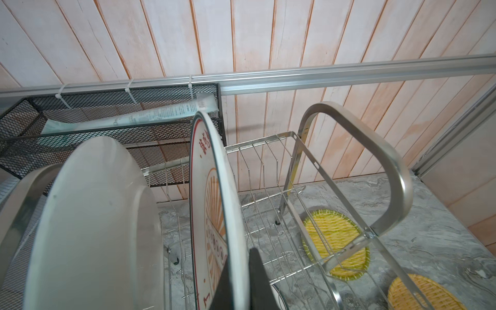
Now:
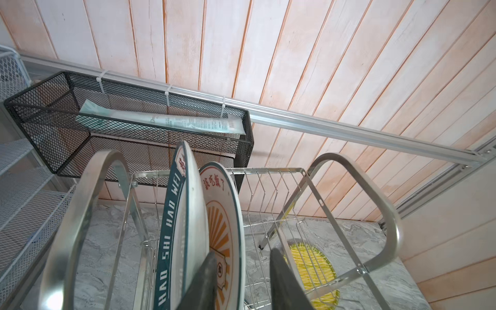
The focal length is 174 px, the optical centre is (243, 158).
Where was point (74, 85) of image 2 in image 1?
[41, 109]
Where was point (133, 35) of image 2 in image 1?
[76, 37]
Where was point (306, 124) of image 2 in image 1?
[294, 79]
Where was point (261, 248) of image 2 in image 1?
[277, 223]
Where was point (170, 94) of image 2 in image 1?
[131, 89]
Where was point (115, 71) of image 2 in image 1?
[74, 83]
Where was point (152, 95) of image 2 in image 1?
[115, 97]
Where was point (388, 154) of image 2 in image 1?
[409, 86]
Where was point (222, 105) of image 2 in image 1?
[189, 85]
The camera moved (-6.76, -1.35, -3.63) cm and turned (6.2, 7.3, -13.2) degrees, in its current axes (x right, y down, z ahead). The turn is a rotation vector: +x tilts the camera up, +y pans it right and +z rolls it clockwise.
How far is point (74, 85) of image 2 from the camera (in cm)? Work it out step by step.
Same point in image 1: (41, 109)
Lens distortion: small
Corrected for the turn = (41, 109) rotated by (-6.2, -7.3, 13.2) degrees = (9, 69)
Disparity in x = 9 - 74 = -65 px
Pixels from centre = 9 - 243 = -234 px
Depth = (focal length * move right - pixels from centre * move ahead) / disparity = (174 * (-6.76) - (-234) * (-3.63)) / (-65) = (-1176.24 - 849.42) / (-65) = -2025.66 / (-65) = 31.2 cm
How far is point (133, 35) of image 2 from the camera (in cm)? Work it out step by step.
Same point in image 1: (76, 37)
Lens distortion: small, but non-square pixels can throw off triangulation
Depth by eye: about 30.8 cm
